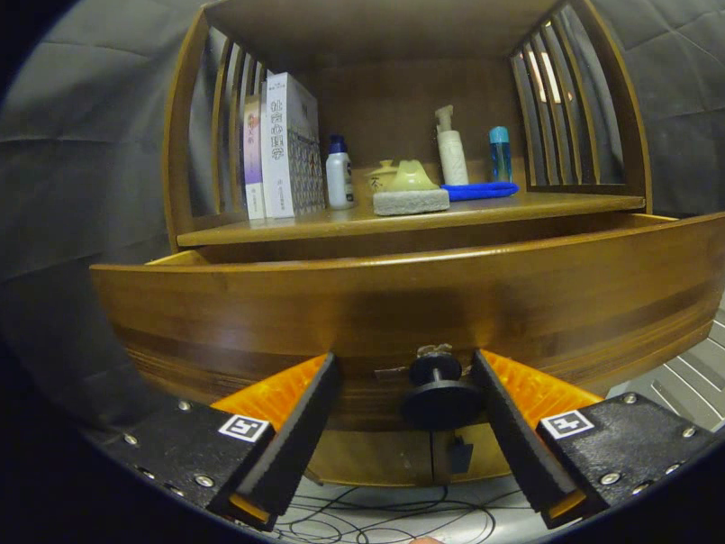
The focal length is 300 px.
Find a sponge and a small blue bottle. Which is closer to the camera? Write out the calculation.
Sponge: at (396, 203), depth ≈ 26.9 cm
Small blue bottle: at (500, 141), depth ≈ 48.4 cm
Compare the depths: 26.9 < 48.4
Closer: sponge
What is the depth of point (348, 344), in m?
0.145
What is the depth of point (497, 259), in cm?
13.9
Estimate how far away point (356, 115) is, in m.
0.572
